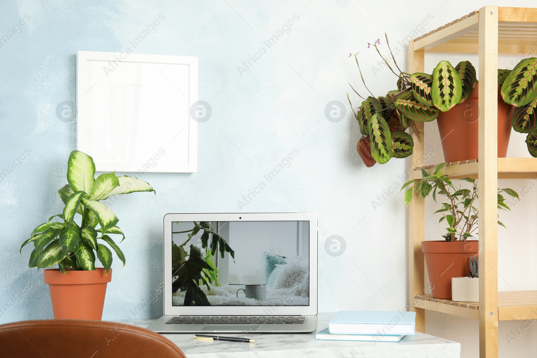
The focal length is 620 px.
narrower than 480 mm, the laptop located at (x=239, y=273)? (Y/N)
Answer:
Y
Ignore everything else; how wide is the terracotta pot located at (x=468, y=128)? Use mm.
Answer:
Something like 175 mm.
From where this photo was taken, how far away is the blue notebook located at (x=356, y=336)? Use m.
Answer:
The blue notebook located at (x=356, y=336) sits about 1.194 m away.
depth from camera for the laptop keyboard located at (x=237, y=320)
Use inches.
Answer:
About 51.4 in from the camera.
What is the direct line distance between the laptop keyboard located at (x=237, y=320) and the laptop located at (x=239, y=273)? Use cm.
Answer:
About 9.9 cm.
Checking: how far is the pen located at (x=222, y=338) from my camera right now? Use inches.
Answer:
Estimated at 46.8 in.
